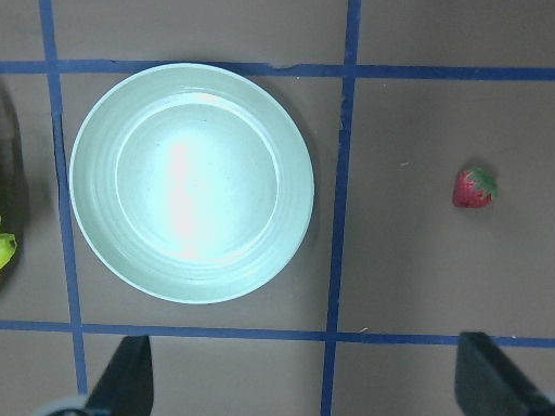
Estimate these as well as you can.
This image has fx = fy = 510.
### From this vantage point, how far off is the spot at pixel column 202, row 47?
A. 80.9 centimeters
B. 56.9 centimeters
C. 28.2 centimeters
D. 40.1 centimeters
D

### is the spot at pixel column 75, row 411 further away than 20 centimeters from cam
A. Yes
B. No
B

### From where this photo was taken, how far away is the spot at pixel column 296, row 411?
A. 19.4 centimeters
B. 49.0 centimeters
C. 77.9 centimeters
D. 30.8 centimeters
B

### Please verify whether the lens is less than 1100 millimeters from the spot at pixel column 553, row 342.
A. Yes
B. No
A

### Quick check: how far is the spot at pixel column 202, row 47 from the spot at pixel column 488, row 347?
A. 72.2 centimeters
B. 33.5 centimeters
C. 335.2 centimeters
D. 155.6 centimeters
B

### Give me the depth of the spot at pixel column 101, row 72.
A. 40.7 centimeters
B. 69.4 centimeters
A

